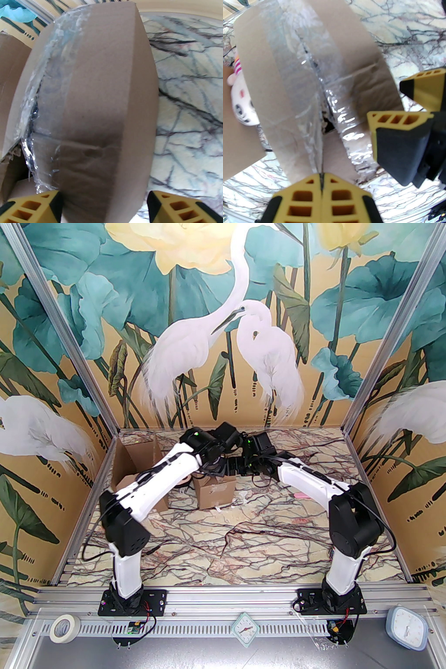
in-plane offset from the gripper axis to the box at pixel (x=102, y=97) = 0.004 m left; 0.053 m up
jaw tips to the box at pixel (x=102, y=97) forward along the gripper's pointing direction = 0.023 m
